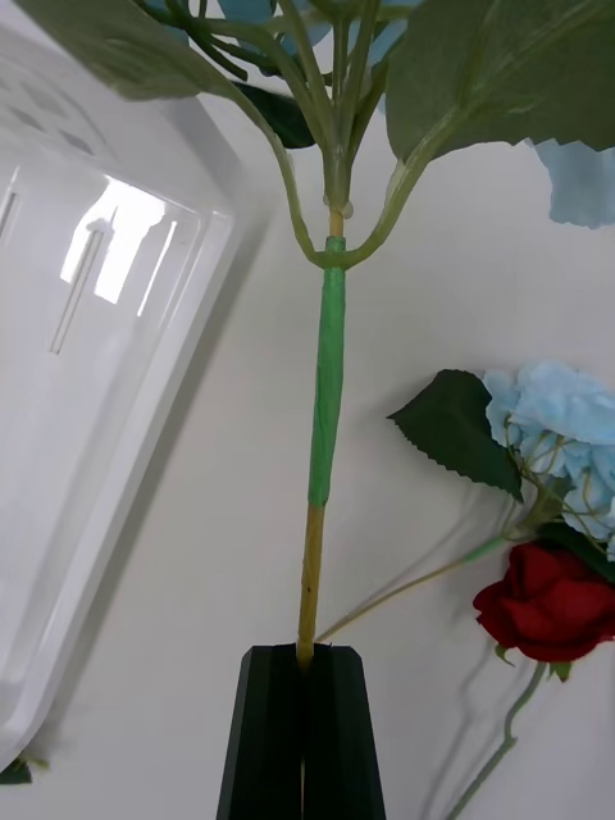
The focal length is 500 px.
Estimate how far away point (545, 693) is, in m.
0.367
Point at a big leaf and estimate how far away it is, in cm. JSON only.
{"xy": [451, 419], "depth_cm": 29.7}
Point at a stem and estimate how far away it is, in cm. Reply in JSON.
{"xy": [538, 673], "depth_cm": 36.4}
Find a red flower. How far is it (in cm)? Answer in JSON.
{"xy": [547, 605], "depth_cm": 29.8}
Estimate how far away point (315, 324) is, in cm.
31.0
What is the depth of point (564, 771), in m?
0.381
